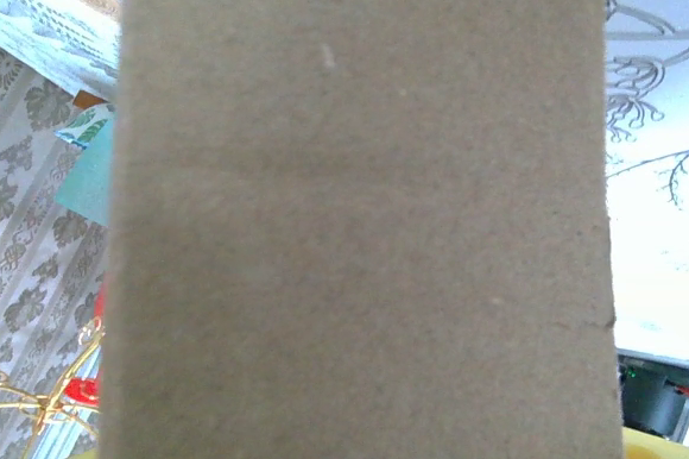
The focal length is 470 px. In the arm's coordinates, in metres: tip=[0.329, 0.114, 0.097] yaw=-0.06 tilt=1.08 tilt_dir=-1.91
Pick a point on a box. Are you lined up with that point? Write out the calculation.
Box: at (359, 246)
Going straight down, the gripper lands at: (559, 46)
Gap right in the picture ≈ -0.016 m
Gap up in the picture ≈ 0.048 m (measured parallel to the ground, though from here the point appears below the landing spot)
Picture right, in the arm's axes = (cos(yaw), sin(yaw)) = (cos(-0.06), sin(-0.06)) = (0.998, -0.060)
Picture up, in the arm's axes = (-sin(yaw), cos(yaw)) = (0.060, 0.998)
Move = gap right × picture right + gap up × picture up = -0.016 × (0.998, -0.060) + 0.048 × (0.060, 0.998) = (-0.013, 0.049) m
Target = tip + move = (0.329, 0.114) + (-0.013, 0.049) = (0.316, 0.163) m
Length of the move = √((-0.013)² + 0.049²) = 0.051 m
Lined up (within 0.02 m)? 0.051 ≥ 0.02, so no
